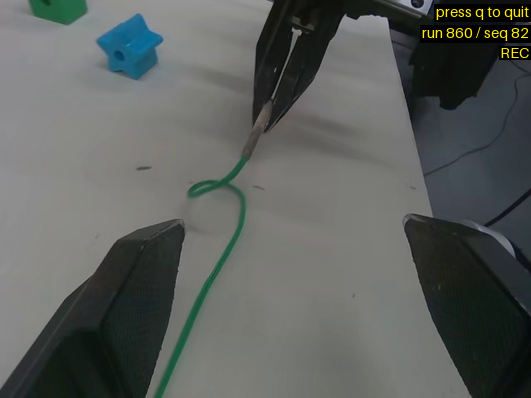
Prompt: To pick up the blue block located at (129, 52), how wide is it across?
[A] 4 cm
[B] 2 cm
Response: [A]

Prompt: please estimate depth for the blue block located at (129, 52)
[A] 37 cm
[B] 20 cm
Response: [B]

